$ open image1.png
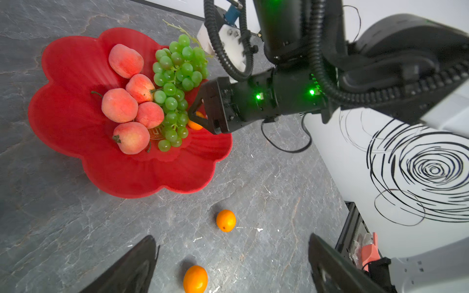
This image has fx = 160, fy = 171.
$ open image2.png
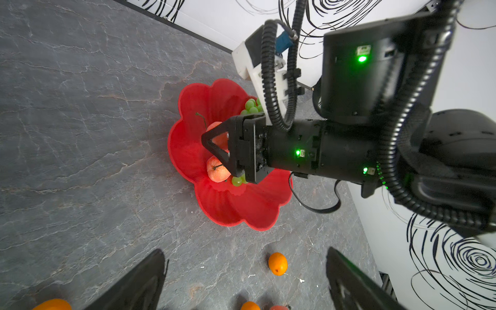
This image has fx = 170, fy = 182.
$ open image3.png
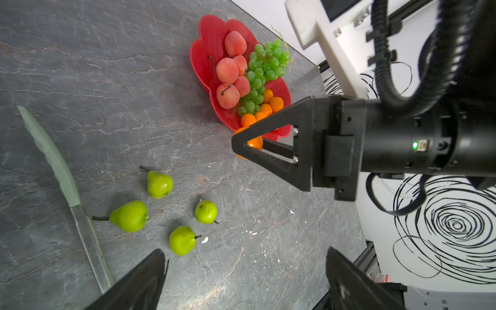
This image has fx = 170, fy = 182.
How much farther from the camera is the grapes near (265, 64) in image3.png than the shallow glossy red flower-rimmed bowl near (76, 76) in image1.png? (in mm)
166
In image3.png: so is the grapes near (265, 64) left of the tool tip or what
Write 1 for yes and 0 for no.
0
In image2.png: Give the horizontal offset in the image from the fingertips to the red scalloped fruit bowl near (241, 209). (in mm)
7 to the left
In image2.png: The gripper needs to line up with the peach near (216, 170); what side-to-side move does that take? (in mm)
46 to the left
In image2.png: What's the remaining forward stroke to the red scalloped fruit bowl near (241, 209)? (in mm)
157
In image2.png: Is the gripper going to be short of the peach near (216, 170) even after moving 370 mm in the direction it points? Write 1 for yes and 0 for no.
0
